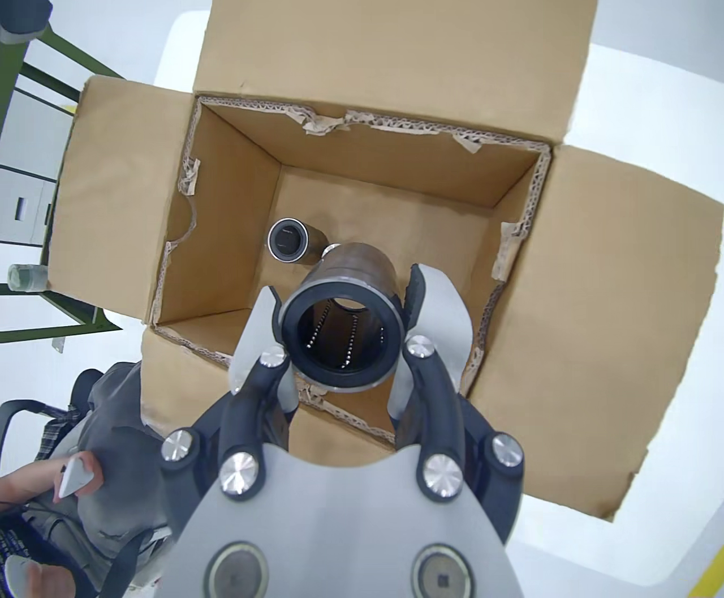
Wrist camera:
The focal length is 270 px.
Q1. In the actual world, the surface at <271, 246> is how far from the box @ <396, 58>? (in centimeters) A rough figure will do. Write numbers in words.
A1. twenty-two centimetres

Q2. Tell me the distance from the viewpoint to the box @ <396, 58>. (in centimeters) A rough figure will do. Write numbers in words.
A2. eighteen centimetres

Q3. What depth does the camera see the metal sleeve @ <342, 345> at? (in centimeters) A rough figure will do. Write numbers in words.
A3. twelve centimetres

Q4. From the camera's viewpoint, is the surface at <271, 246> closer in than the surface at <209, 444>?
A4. no

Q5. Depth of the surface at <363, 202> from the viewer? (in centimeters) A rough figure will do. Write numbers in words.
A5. thirty-five centimetres

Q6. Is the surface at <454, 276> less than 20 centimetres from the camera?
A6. no

